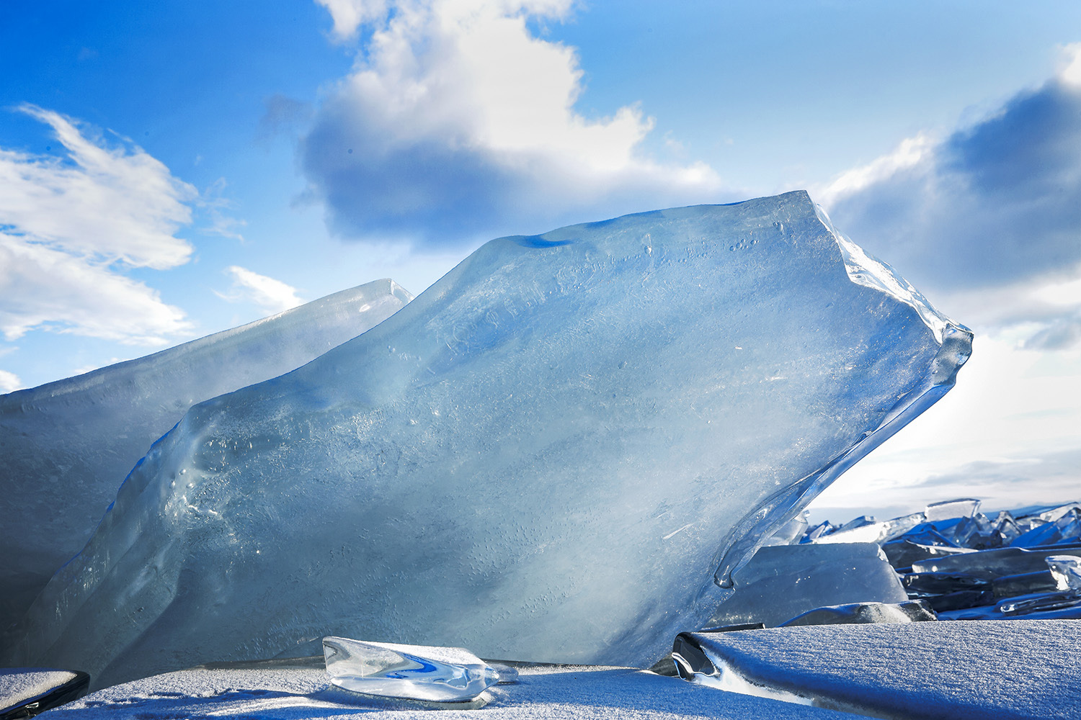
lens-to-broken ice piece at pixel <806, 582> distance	1.89 meters
